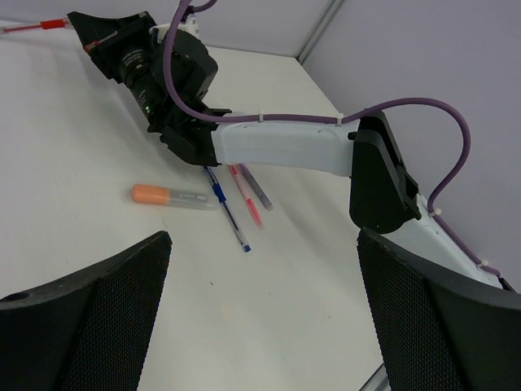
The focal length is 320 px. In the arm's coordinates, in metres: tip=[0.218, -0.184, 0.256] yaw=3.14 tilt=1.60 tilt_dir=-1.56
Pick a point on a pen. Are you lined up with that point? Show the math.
Pen: at (208, 175)
Where the gripper would land if lowered straight down: (146, 363)
Error right in the image: about 0.030 m
Error up in the image: about 0.267 m
Image right, in the arm's axes = (cos(yaw), sin(yaw)) = (cos(3.14), sin(3.14)) = (-1.000, 0.002)
Image up, in the arm's axes = (-sin(yaw), cos(yaw)) = (-0.002, -1.000)
Move = error right * image right + error up * image up = 0.030 * (-1.000, 0.002) + 0.267 * (-0.002, -1.000) = (-0.031, -0.267) m
Goal = tip + move = (0.218, -0.184) + (-0.031, -0.267) = (0.187, -0.451) m
Distance to move = sqrt((-0.031)^2 + (-0.267)^2) = 0.269 m
Lined up (within 0.02 m)? 0.269 >= 0.02, so no
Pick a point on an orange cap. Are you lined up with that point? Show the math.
Orange cap: at (143, 193)
Where the gripper would land if lowered straight down: (146, 363)
Error right in the image: about -0.052 m
Error up in the image: about 0.190 m
Image right, in the arm's axes = (cos(yaw), sin(yaw)) = (cos(3.14), sin(3.14)) = (-1.000, 0.002)
Image up, in the arm's axes = (-sin(yaw), cos(yaw)) = (-0.002, -1.000)
Move = error right * image right + error up * image up = -0.052 * (-1.000, 0.002) + 0.190 * (-0.002, -1.000) = (0.052, -0.190) m
Goal = tip + move = (0.218, -0.184) + (0.052, -0.190) = (0.270, -0.374) m
Distance to move = sqrt(0.052^2 + (-0.190)^2) = 0.197 m
Lined up (within 0.02 m)? 0.197 >= 0.02, so no
